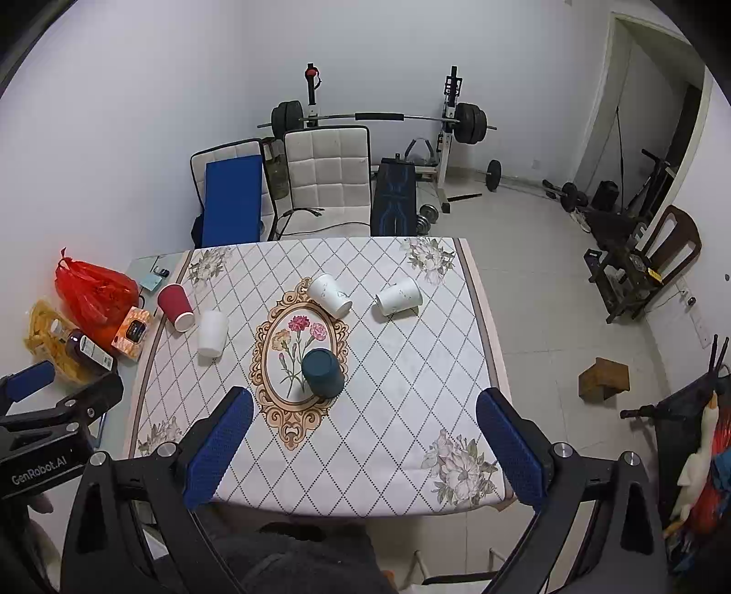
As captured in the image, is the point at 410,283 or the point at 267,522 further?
the point at 267,522

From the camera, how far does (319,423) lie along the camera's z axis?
51.2 cm

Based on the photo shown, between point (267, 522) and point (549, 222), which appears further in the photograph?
point (549, 222)

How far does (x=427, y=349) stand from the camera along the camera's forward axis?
59.6 cm

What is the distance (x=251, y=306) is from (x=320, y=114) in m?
1.95

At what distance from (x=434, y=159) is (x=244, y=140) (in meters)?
1.64

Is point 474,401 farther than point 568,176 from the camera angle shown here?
No

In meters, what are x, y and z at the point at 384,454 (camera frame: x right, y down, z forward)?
(0.038, 0.268, 0.475)

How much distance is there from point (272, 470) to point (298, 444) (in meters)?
0.08

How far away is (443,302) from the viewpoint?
66.4cm

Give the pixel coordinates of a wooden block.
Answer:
[603,379]

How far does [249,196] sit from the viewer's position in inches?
44.76

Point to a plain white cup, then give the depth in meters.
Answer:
[213, 332], 0.560 meters

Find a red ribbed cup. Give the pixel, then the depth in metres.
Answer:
(177, 306), 0.594 metres

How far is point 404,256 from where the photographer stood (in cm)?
75.0

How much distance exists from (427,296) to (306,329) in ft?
0.98

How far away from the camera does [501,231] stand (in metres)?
1.92

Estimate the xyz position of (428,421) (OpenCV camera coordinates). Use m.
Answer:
(0.125, 0.217, 0.508)

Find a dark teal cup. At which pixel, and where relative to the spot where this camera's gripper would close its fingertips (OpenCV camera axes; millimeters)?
[322,373], offset (-69, 68, 331)

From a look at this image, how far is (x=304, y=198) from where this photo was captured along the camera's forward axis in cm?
133.4

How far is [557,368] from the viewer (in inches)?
50.90
